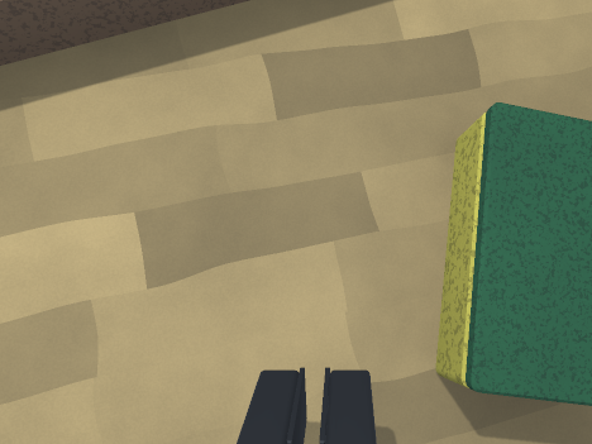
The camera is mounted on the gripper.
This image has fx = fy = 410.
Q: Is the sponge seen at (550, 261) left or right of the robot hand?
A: right
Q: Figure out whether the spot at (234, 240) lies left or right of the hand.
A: The answer is left.
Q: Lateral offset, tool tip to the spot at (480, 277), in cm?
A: About 5.3cm to the right.
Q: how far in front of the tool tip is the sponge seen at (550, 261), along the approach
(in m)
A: Approximately 0.027m.
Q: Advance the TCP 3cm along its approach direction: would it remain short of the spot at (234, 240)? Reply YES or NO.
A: YES.
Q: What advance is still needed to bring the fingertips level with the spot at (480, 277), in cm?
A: Around 2.2cm forward.
